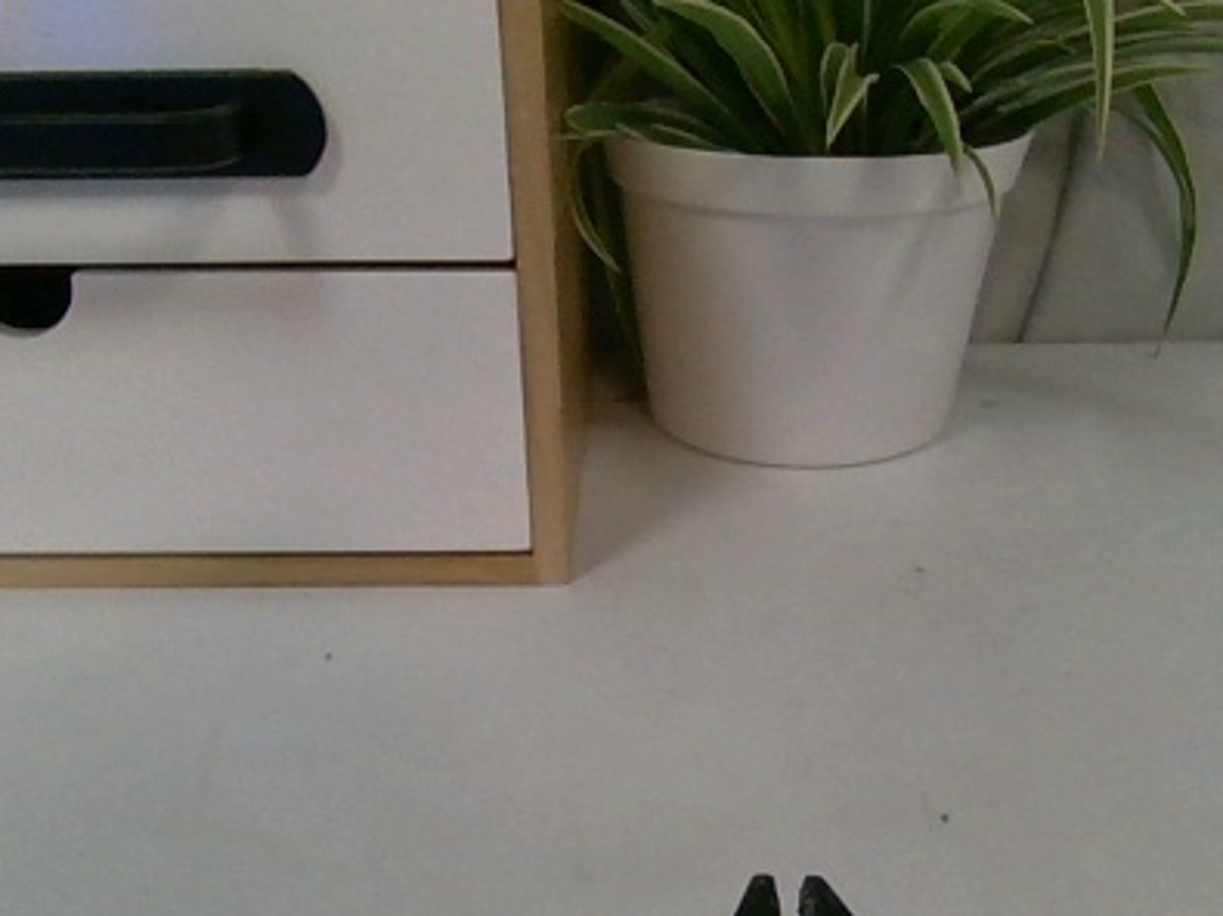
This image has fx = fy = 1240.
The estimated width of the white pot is 144 mm.
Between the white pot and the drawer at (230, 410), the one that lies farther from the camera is the white pot.
